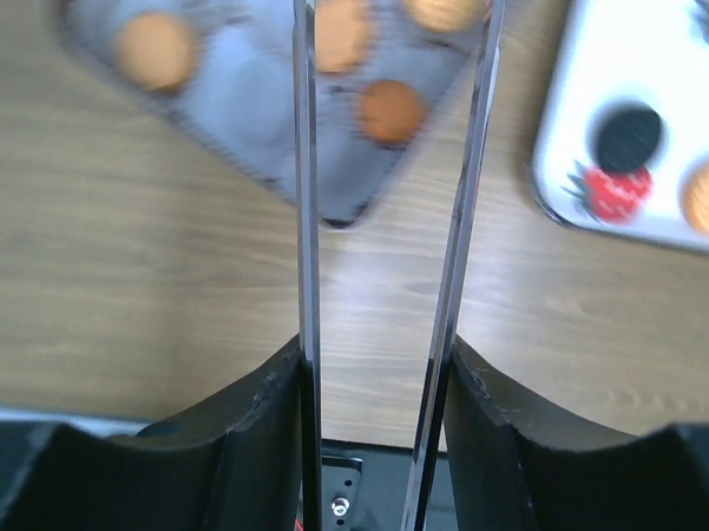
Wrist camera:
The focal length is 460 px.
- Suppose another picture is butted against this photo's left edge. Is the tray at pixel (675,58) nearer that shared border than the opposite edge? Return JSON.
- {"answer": "no"}
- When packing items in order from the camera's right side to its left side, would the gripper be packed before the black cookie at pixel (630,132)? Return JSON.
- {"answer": "no"}
